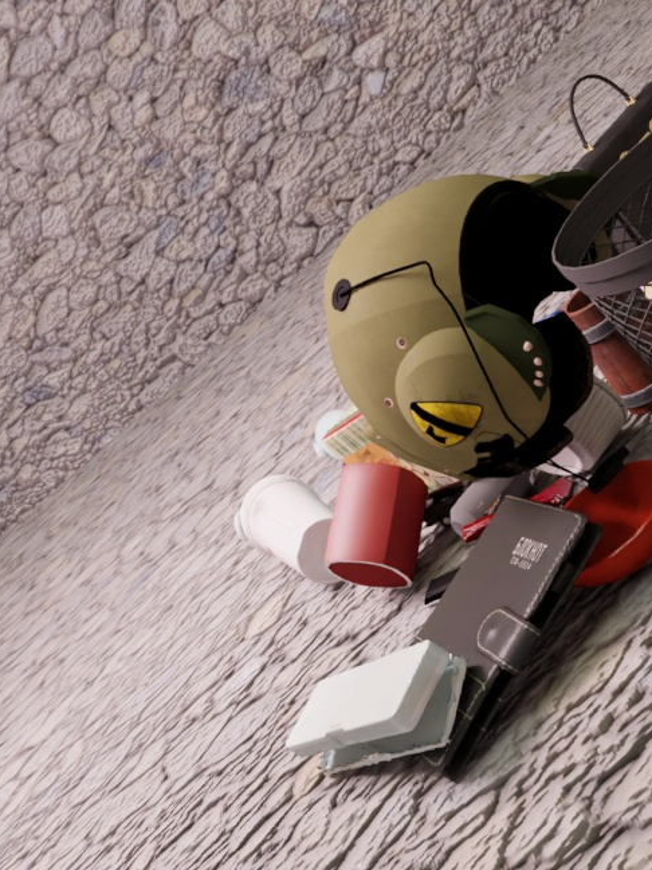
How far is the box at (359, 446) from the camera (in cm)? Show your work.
Edges: (321, 416), (431, 492)
Actual span parallel to the image plane ≈ 13.0 cm
Apparent span = √((431 − 321)² + (492 − 416)²) = 134 px
Focal length ≈ 1230 px
Distance = focal length × actual span / apparent span = 1230 × 13.0 / 134 = 119.3 cm
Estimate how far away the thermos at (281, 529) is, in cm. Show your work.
Edges: (236, 513), (341, 579)
Actual span parallel to the image plane ≈ 13.7 cm
Apparent span = √((341 − 236)² + (579 − 513)²) = 124 px
Distance = focal length × actual span / apparent span = 1230 × 13.7 / 124 = 135.9 cm
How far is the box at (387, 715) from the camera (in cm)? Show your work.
Edges: (287, 736), (463, 687)
Actual span parallel to the image plane ≈ 13.6 cm
Apparent span = √((463 − 287)² + (736 − 687)²) = 183 px
Distance = focal length × actual span / apparent span = 1230 × 13.6 / 183 = 91.4 cm
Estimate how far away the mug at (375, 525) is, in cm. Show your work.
Edges: (386, 464), (365, 586)
Actual span parallel to the image plane ≈ 11.8 cm
Apparent span = √((386 − 365)² + (586 − 464)²) = 124 px
Distance = focal length × actual span / apparent span = 1230 × 11.8 / 124 = 117.0 cm
